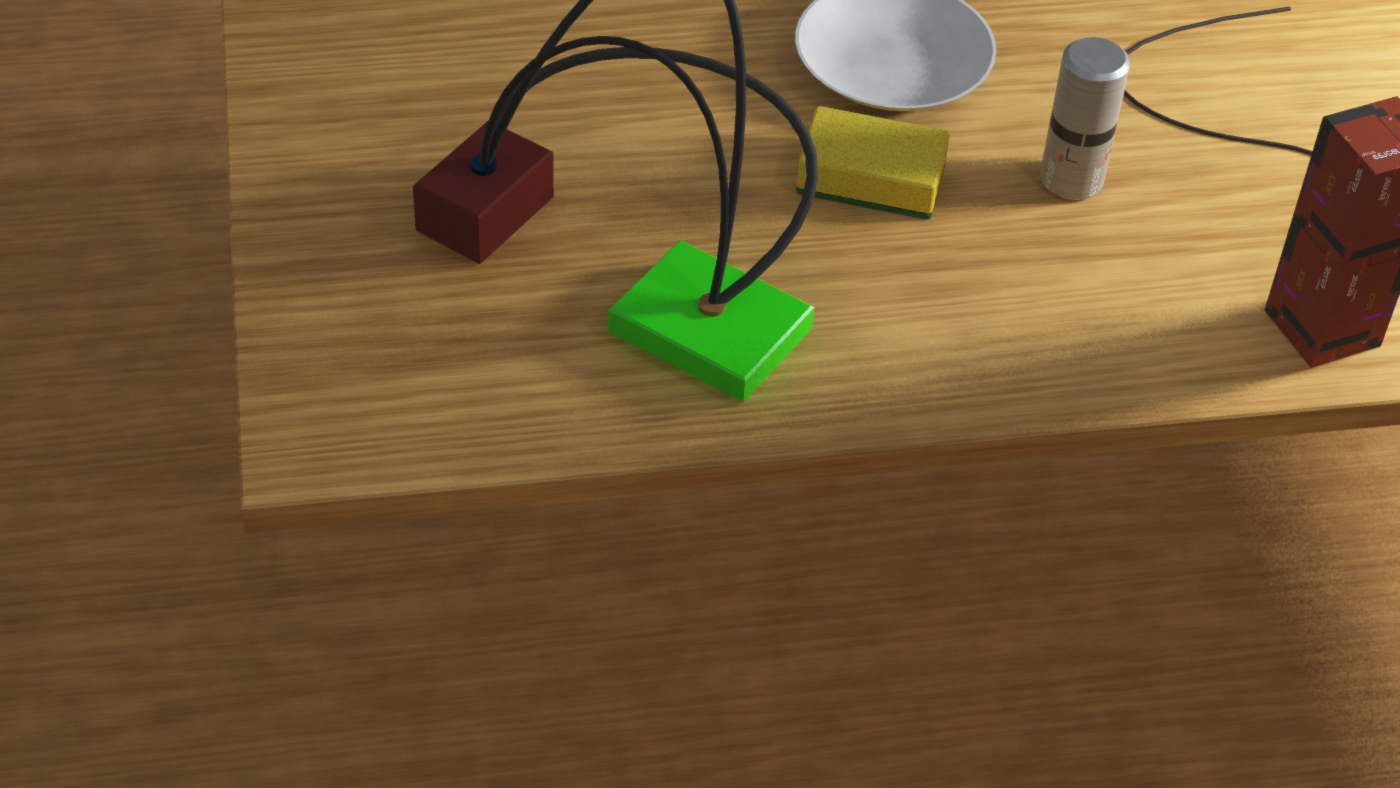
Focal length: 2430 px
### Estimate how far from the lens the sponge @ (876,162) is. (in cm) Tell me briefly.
Estimated at 196 cm.

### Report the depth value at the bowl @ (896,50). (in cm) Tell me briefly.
Roughly 210 cm from the viewpoint.

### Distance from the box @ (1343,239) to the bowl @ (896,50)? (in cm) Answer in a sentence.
I get 48 cm.

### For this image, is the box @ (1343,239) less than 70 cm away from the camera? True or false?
false

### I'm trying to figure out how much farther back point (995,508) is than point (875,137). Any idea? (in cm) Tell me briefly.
Roughly 66 cm farther from the camera.

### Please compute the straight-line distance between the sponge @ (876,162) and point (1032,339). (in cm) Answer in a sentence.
I'd say 20 cm.

